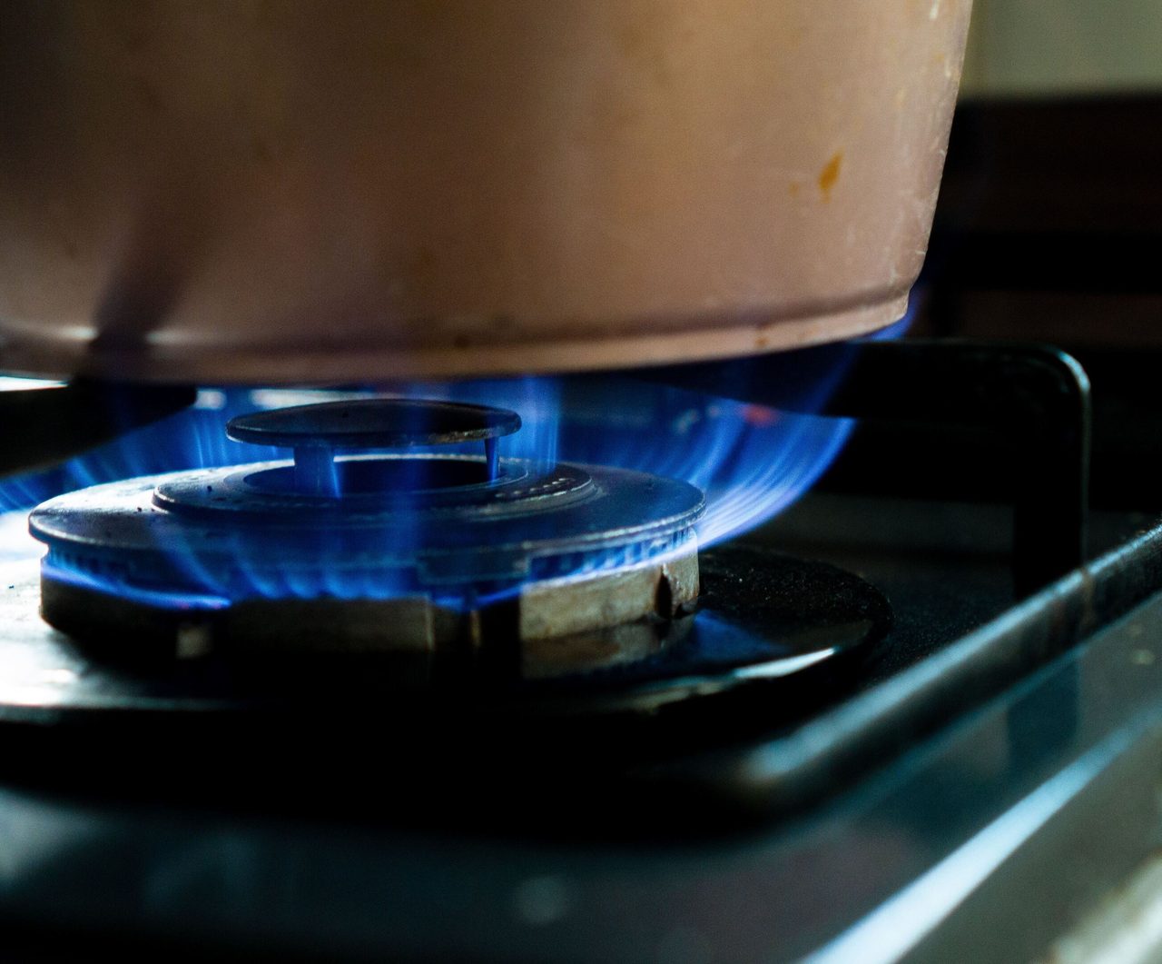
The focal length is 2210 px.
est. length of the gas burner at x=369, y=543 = 9.3 centimeters
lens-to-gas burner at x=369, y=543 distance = 31.4 centimeters
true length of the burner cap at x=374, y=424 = 4.5 centimeters
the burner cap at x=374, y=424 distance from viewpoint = 33.7 centimeters
